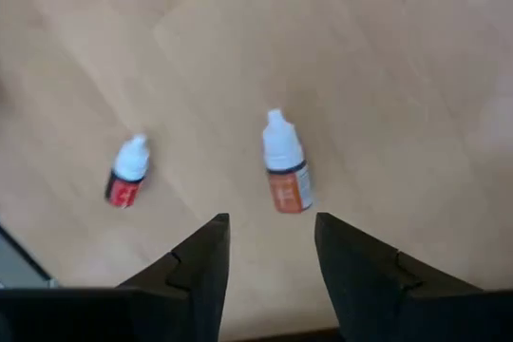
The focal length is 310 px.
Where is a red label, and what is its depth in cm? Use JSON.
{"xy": [124, 190], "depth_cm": 17.6}
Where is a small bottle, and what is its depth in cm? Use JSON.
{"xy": [283, 153], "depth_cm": 13.2}
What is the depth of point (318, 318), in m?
0.19
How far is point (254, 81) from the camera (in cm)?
13.7
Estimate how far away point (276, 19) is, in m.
0.12
